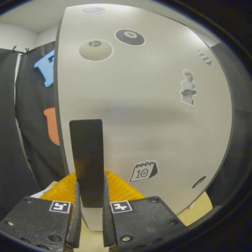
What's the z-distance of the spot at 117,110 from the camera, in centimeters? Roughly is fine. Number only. 14
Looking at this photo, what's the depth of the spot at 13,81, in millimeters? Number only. 571
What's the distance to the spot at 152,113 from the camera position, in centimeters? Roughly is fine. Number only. 15
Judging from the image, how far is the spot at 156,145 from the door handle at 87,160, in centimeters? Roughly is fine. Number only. 10
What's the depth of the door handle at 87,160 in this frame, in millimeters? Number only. 104
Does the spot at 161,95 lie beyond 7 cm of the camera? yes
